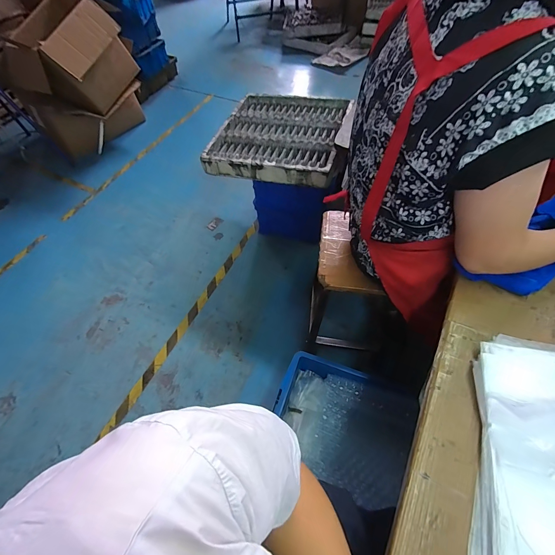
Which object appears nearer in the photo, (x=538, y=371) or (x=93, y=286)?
(x=538, y=371)

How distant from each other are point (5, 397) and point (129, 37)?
2.266m

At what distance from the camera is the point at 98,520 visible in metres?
0.130

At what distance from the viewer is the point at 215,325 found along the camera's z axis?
1.309 meters

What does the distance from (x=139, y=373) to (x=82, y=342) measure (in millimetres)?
315

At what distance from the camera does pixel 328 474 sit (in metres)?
0.786

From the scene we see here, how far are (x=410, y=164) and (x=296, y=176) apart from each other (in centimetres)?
74.3

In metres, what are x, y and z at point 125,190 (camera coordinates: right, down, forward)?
(-0.926, -0.530, 1.814)

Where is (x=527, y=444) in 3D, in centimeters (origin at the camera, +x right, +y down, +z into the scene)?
(30.0, 20.1, 35.7)

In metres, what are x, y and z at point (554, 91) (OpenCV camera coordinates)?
(0.293, -0.197, 0.315)

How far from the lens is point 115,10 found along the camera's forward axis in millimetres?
1728

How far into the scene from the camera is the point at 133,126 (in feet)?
7.089

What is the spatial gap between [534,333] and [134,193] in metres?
1.930

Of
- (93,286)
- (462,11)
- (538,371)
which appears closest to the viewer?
(462,11)

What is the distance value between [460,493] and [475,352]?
198mm

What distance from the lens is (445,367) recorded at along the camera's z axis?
0.462 m

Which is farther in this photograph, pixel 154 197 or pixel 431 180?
pixel 154 197

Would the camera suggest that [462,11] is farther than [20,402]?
No

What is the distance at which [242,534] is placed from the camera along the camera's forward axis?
0.179m

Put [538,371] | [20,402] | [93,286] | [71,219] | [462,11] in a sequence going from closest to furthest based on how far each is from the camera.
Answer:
[462,11] → [538,371] → [20,402] → [93,286] → [71,219]

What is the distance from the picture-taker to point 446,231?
0.511 metres

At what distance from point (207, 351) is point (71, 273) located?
0.867 meters

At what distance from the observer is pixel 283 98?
1.469m
